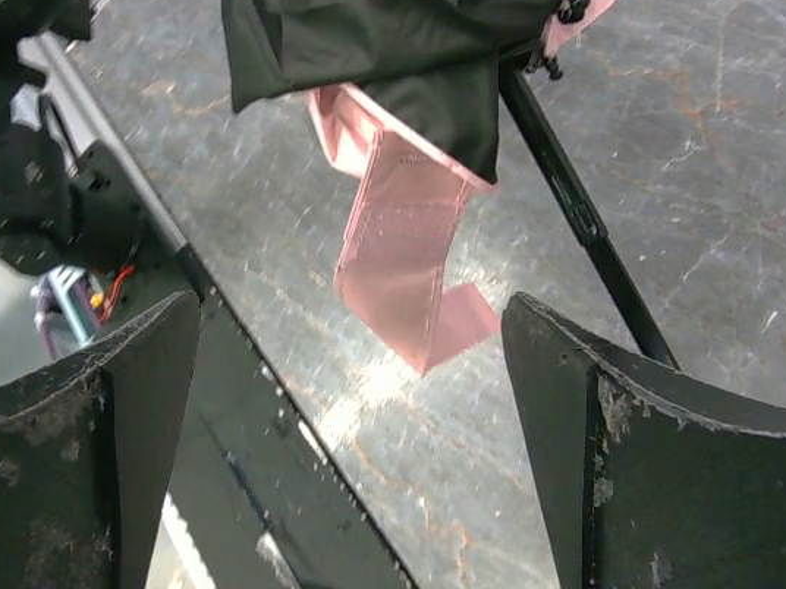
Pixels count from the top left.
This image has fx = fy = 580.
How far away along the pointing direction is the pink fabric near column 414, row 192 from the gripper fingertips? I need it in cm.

about 0.8 centimetres

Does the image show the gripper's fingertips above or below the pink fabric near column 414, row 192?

below

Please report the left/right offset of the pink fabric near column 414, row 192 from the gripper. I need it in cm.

right 1.5 centimetres

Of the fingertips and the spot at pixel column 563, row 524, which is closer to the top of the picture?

the fingertips

